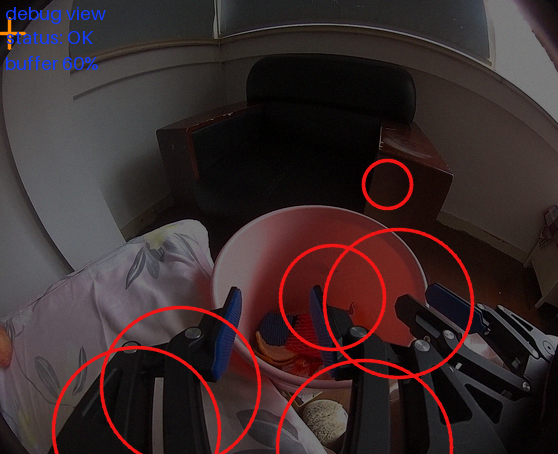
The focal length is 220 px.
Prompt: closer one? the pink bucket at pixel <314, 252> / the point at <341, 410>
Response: The closer one is the pink bucket at pixel <314, 252>.

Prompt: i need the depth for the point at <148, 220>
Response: The camera is 107.8 centimetres from the point at <148, 220>.

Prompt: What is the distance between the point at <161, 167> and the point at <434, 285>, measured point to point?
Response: ~130.2 centimetres

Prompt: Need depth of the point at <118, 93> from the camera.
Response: I'd say 66.1 centimetres.

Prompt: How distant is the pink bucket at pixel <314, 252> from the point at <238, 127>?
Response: roughly 69.3 centimetres

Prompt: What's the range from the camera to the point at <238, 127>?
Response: Its depth is about 81.1 centimetres.

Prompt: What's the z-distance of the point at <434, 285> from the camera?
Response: 13.0 centimetres, roughly.

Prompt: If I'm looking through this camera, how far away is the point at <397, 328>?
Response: Somewhere near 19.2 centimetres.

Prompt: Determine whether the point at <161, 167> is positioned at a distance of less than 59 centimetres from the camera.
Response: No.

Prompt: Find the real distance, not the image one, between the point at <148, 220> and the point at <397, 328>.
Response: About 125.5 centimetres, straight-line.

